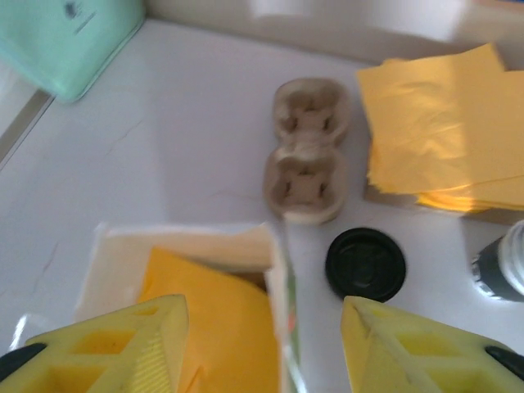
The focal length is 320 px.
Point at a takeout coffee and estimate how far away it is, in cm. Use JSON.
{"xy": [365, 264], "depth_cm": 38.3}
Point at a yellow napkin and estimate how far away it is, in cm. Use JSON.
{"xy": [221, 327], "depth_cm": 27.8}
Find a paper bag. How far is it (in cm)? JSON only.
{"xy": [278, 270], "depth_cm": 18.8}
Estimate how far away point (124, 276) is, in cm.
23.1
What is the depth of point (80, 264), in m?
0.487
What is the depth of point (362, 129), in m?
0.501
